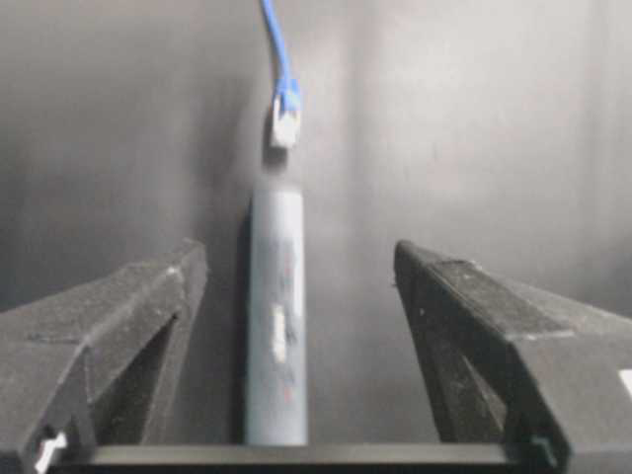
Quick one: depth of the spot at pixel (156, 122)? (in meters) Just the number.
0.306
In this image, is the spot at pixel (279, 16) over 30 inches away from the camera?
No
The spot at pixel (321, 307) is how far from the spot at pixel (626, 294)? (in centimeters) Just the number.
16.6
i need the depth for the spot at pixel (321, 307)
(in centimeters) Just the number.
29.4
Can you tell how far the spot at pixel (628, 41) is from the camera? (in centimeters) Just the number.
36.8
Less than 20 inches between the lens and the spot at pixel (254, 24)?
Yes
